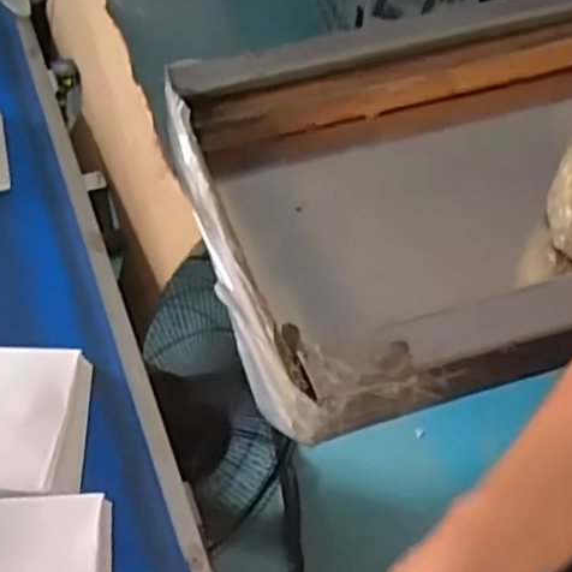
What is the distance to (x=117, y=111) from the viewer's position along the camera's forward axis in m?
0.641

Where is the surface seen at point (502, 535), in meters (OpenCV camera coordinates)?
(0.088, 0.102, 0.322)

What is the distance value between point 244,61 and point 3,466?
0.345 meters

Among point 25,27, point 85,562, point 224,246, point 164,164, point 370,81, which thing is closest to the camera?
point 85,562

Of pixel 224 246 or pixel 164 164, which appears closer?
pixel 224 246

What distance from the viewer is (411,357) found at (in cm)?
42.8

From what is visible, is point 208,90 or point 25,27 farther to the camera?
point 25,27

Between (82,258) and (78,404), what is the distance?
15.0 centimetres

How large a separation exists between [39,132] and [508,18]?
39.0cm

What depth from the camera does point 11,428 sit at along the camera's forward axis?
458mm

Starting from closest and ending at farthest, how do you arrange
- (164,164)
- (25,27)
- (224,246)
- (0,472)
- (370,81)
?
(0,472)
(224,246)
(164,164)
(370,81)
(25,27)

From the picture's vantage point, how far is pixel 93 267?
58.0 centimetres

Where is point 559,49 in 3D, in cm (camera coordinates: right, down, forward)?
(21.3, -18.4, 65.6)

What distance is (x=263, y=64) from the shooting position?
0.601m

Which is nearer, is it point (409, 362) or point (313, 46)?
point (409, 362)

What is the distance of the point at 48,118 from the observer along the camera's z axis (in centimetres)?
68.5

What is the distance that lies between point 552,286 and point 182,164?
10.12 inches

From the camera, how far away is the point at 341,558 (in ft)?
4.051

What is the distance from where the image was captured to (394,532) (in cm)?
124.2

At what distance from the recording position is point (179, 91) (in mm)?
580

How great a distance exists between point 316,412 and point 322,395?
0.045 ft

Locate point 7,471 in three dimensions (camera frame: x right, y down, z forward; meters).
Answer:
(-0.165, 0.110, 0.441)

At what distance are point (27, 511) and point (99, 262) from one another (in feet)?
0.707
